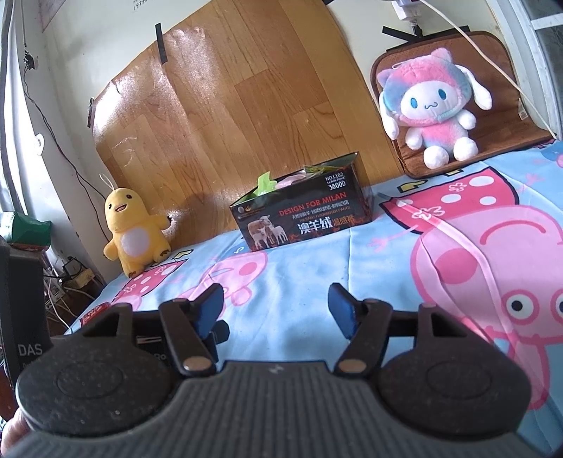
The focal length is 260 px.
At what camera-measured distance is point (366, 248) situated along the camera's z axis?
0.282 meters

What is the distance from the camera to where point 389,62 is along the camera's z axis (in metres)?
0.415

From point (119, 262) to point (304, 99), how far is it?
0.732 meters

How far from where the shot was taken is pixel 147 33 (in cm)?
49.4

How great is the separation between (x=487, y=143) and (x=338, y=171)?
0.336 metres

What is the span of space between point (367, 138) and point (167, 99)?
48.7cm

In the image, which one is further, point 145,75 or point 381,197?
point 145,75

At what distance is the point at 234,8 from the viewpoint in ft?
1.414

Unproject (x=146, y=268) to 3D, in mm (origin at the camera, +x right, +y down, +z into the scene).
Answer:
(-328, 111, 612)

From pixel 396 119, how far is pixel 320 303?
350mm

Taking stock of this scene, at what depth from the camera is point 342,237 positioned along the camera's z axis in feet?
1.082

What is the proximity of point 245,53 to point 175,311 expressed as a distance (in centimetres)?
56.9

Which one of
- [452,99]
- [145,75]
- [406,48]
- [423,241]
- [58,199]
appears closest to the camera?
[423,241]

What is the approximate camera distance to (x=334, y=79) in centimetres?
47.3

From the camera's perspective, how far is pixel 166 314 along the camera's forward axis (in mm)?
81

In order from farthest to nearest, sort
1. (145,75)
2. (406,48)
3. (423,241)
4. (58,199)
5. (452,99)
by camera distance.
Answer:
(58,199), (145,75), (406,48), (452,99), (423,241)

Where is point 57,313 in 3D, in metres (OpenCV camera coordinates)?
(-0.626, 0.255, 0.534)

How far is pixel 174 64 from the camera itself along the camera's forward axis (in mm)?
522

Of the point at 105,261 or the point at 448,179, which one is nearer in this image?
the point at 448,179

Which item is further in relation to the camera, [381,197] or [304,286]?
[381,197]

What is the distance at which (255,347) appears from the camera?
21.7cm

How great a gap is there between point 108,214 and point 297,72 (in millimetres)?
542

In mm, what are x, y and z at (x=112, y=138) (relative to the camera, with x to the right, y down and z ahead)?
(-478, -256, 638)
